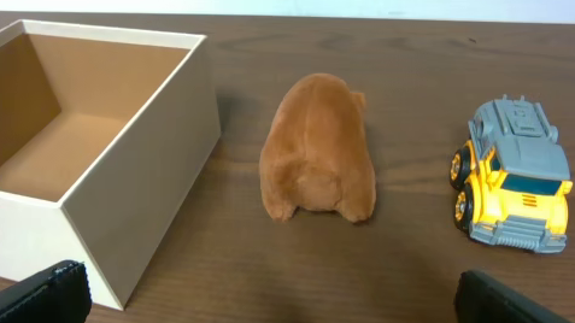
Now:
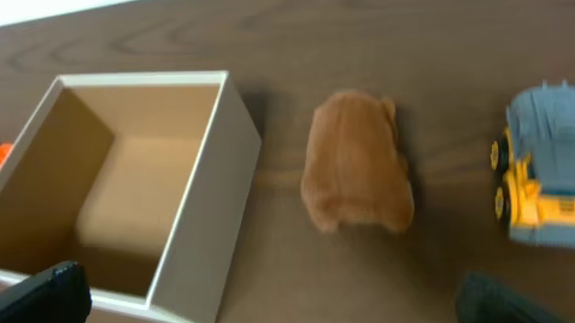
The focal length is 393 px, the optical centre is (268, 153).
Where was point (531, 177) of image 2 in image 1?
[494, 170]
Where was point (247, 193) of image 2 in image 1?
[196, 176]
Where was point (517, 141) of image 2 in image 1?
[480, 144]
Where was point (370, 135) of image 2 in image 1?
[341, 107]
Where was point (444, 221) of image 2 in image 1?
[403, 223]
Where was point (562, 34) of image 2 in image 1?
[511, 93]
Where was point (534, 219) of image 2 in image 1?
[497, 213]
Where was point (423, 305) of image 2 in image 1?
[377, 301]
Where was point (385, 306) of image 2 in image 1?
[334, 299]
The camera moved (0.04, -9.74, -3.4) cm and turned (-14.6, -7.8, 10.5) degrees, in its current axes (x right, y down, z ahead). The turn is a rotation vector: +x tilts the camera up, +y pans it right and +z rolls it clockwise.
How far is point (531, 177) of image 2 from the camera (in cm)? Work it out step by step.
Match in image 1: (494, 170)
Lens distortion: small
With the camera's turn undone = (494, 170) rotated by (14.6, 7.8, -10.5) degrees = (572, 12)
Parallax in y = 12 − 177 = -165 px
Pixels from centre = 12 − 153 = -141 px
Depth = (focal length × move down − pixels from centre × move ahead) / parallax = (393 × (-9.74) − (-141) × (-3.4)) / (-165) = (-3827.82 − 479.4) / (-165) = -4307.22 / (-165) = 26.1 cm
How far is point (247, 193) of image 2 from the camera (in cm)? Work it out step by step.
Match in image 1: (196, 176)
Lens distortion: small
With the camera's turn undone = (196, 176) rotated by (14.6, 7.8, -10.5) degrees = (246, 84)
Parallax in y = 84 − 193 = -109 px
Pixels from centre = 84 − 153 = -69 px
Depth = (focal length × move down − pixels from centre × move ahead) / parallax = (393 × (-9.74) − (-69) × (-3.4)) / (-109) = (-3827.82 − 234.6) / (-109) = -4062.42 / (-109) = 37.3 cm
